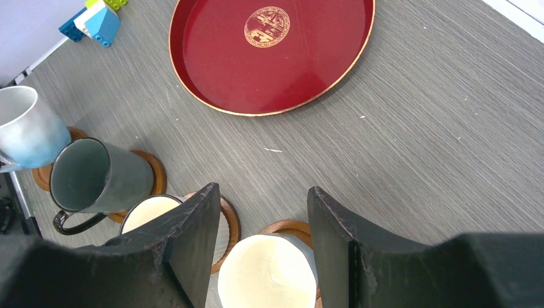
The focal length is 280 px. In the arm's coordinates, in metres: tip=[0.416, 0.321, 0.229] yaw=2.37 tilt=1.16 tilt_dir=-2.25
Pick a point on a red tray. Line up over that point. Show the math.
Red tray: pixel (269, 52)
Spot straight below the gripper: (299, 217)
Offset right in the image ≈ -0.034 m
Offset up in the image ≈ 0.235 m
Image right, in the arm's axes = (cos(yaw), sin(yaw)) = (cos(2.37), sin(2.37)) = (-0.717, 0.697)
Image up, in the arm's axes = (-sin(yaw), cos(yaw)) = (-0.697, -0.717)
Move = offset right × image right + offset up × image up = -0.034 × (-0.717, 0.697) + 0.235 × (-0.697, -0.717) = (-0.139, -0.192) m
Goal = tip + move = (0.416, 0.321) + (-0.139, -0.192) = (0.277, 0.129) m
Length of the move = √((-0.139)² + (-0.192)²) = 0.237 m
Lined up before the move (within 0.02 m)? 0.237 ≥ 0.02, so no
